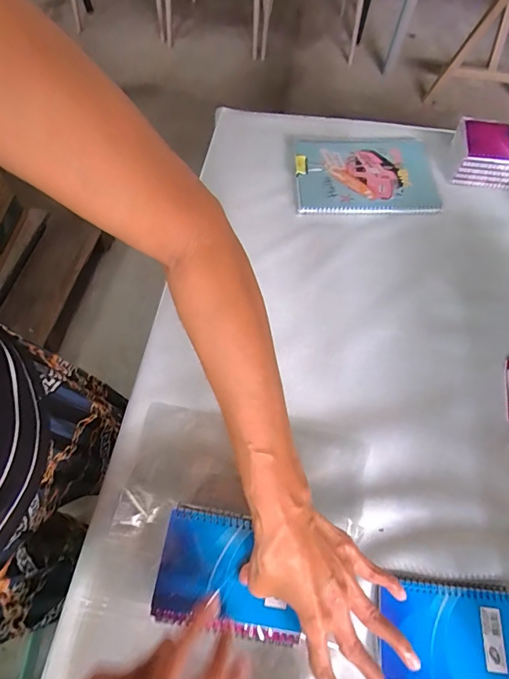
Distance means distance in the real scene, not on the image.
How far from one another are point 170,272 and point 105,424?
311mm

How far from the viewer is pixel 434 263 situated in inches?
23.66

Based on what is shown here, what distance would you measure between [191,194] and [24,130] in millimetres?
113

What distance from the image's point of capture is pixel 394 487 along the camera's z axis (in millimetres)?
459

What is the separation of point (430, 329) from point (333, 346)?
130mm

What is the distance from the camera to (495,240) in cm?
62.3

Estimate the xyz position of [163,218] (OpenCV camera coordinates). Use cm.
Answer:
(-5.9, -7.9, 26.9)

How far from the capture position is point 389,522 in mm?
444

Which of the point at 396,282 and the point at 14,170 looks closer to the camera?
the point at 14,170

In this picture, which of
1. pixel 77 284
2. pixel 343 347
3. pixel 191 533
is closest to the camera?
pixel 191 533

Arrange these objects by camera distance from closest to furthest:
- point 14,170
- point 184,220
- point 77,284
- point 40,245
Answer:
point 14,170
point 184,220
point 40,245
point 77,284

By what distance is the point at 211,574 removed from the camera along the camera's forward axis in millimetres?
363

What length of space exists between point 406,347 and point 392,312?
53 millimetres

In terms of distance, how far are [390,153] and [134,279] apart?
1.166 meters

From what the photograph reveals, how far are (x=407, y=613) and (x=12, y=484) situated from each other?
37.9 centimetres

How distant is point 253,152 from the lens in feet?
2.548

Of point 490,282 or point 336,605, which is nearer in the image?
point 336,605

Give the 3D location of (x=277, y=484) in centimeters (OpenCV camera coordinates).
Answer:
(1.7, 10.6, 30.1)

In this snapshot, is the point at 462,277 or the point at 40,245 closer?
the point at 462,277

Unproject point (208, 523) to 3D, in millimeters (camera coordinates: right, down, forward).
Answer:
(-43, 172, 385)

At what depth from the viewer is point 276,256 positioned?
60.6cm

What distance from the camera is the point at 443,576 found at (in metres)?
0.415

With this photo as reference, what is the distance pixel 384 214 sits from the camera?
24.95 inches
